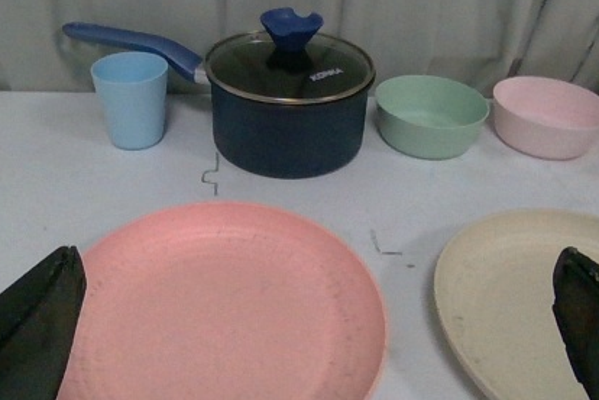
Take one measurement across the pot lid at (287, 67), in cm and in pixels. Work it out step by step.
Real span ≈ 16.4 cm
Opposite edges: (205, 66), (373, 70)
Apparent span = √((373 - 205)² + (70 - 66)²) = 168 px
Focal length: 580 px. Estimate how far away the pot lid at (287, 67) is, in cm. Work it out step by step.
Distance = focal length · real span / apparent span = 580 · 16.4 / 168 = 56.6 cm
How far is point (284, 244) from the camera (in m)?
0.479
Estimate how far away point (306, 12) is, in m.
0.631
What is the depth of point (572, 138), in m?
0.584
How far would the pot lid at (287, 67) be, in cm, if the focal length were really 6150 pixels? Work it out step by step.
Distance = focal length · real span / apparent span = 6150 · 16.4 / 168 = 600.4 cm
